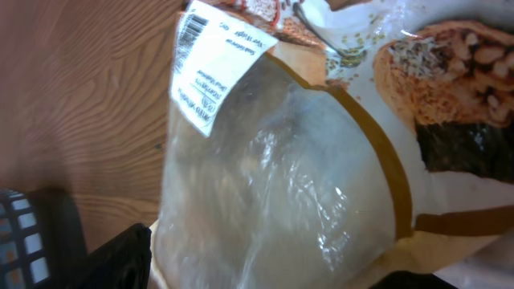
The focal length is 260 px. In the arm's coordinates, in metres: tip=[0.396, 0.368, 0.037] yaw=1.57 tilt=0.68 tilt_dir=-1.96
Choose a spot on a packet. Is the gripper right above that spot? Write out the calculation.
Packet: at (329, 173)
Where the gripper would land: (307, 200)
Offset right in the picture ~ 0.010 m
Offset up in the picture ~ 0.015 m
Picture right, in the arm's axes = (cos(yaw), sin(yaw)) = (cos(1.57), sin(1.57)) = (0.001, 1.000)
Picture up, in the arm's axes = (-sin(yaw), cos(yaw)) = (-1.000, 0.001)
Move = offset right * picture right + offset up * picture up = 0.010 * (0.001, 1.000) + 0.015 * (-1.000, 0.001) = (-0.015, 0.010) m
Target = tip + move = (0.396, 0.368) + (-0.015, 0.010) = (0.381, 0.378) m
Length of the move = sqrt((-0.015)**2 + 0.010**2) = 0.018 m
Lined up (within 0.02 m)? 0.018 < 0.02, so yes
